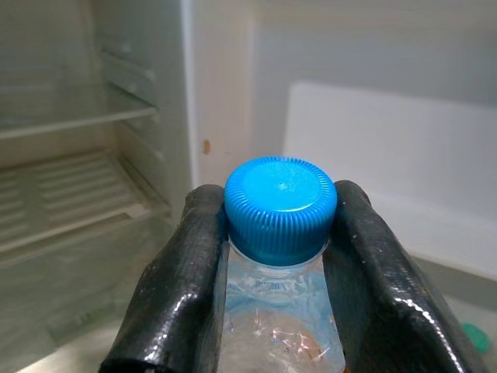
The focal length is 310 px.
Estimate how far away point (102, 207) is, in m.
0.517
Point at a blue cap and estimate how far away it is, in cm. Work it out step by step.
Pixel: (280, 198)
Edges: (226, 211), (334, 211)
Size in the image = 334 - 226 = 108 px
Real size ≈ 2.8 cm
Depth = focal length · real size / size in the image = 310 · 2.8 / 108 = 8.0 cm
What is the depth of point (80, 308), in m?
0.556
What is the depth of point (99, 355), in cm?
55.4
